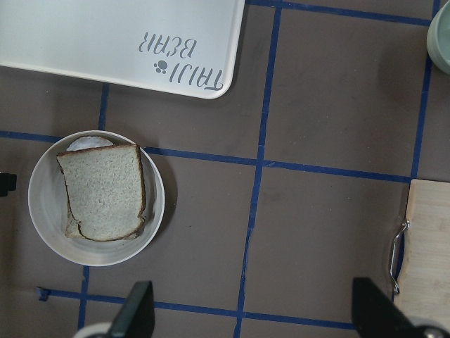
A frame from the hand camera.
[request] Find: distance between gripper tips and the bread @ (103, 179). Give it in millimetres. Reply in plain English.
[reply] About 356 mm straight-line.
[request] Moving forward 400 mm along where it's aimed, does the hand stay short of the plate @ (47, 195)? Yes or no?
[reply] No.
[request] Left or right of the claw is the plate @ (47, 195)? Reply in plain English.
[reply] I'm going with left.
